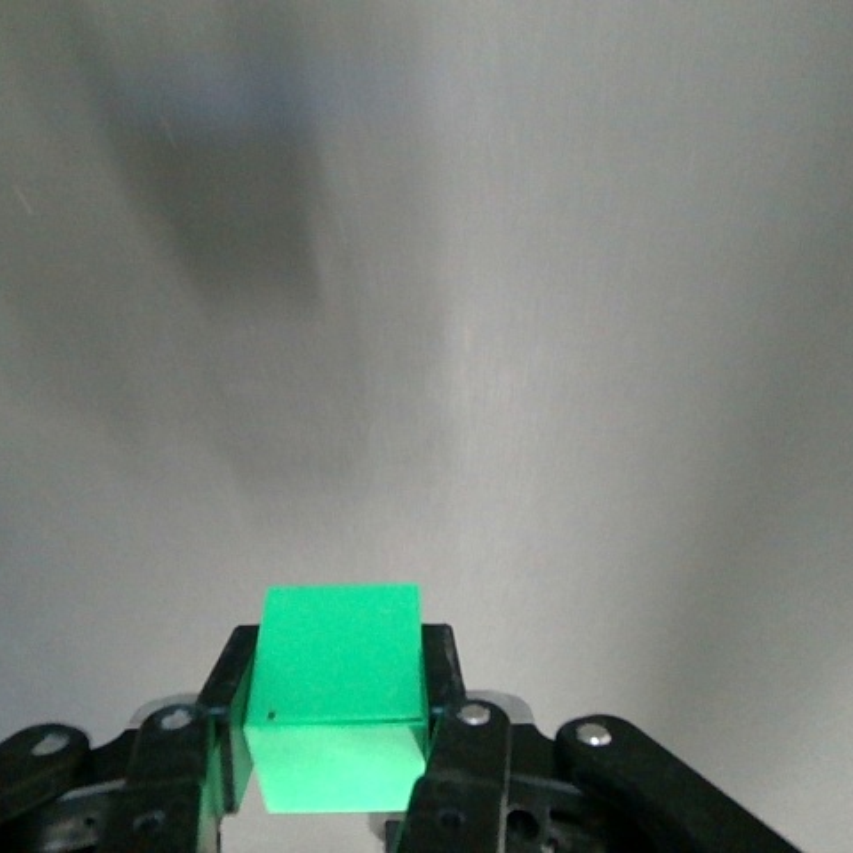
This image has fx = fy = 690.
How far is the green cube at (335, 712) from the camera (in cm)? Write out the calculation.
True size ≈ 4.6 cm
Edges: (335, 585), (335, 813)
Apparent size = 813 − 585 = 228 px
Distance from the camera = focal length × true size / apparent size = 690 × 4.6 / 228 = 13.9 cm
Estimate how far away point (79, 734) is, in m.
0.12
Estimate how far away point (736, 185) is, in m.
0.20
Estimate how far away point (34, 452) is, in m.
0.25
